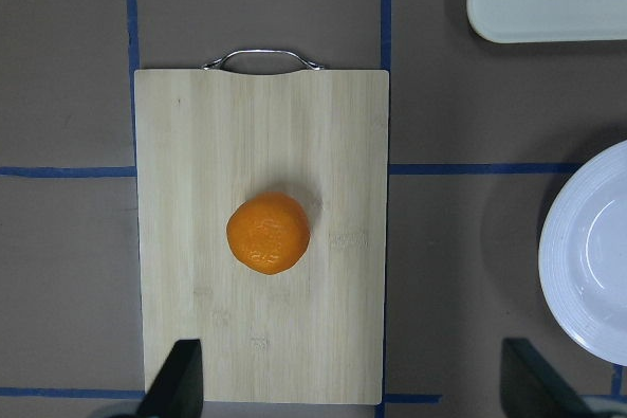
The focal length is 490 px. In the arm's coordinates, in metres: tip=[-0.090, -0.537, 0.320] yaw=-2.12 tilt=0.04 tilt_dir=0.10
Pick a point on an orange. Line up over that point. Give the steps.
Orange: pixel (269, 232)
Spot straight below the gripper: (333, 210)
Offset right in the image ≈ -0.055 m
Offset up in the image ≈ -0.006 m
Image right, in the arm's axes = (cos(yaw), sin(yaw)) = (cos(-2.12), sin(-2.12)) = (-0.522, -0.853)
Image up, in the arm's axes = (-sin(yaw), cos(yaw)) = (0.853, -0.522)
Move = offset right * image right + offset up * image up = -0.055 * (-0.522, -0.853) + (-0.006) * (0.853, -0.522) = (0.024, 0.050) m
Target = tip + move = (-0.090, -0.537) + (0.024, 0.050) = (-0.066, -0.487) m
Distance to move = sqrt(0.024^2 + 0.050^2) = 0.055 m
Lined up before moving (within 0.02 m)? 0.055 >= 0.02, so no
